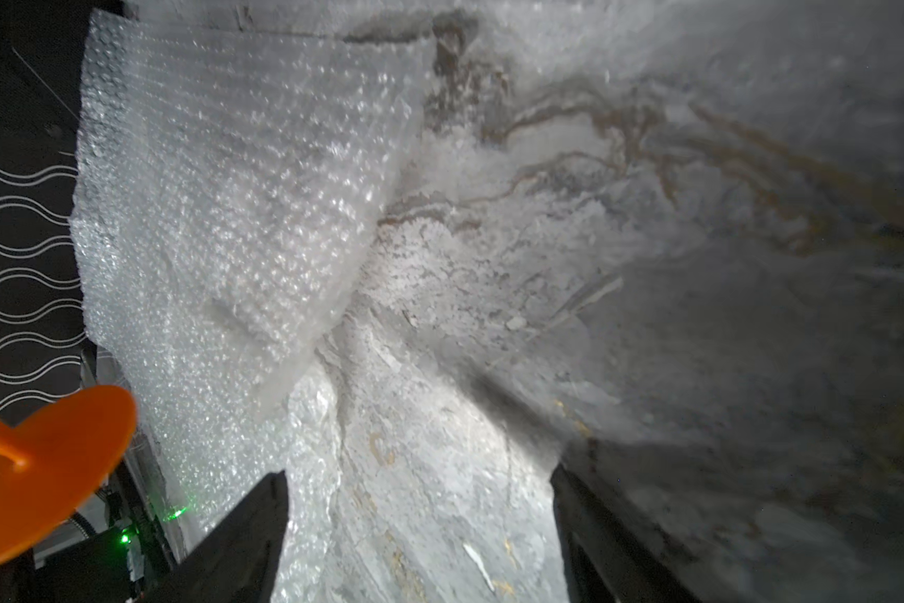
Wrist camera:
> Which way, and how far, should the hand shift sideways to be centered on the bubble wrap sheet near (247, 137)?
Left 9.4 centimetres
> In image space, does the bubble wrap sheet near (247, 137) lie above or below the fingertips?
Above
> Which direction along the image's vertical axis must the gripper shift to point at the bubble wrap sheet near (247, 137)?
Up
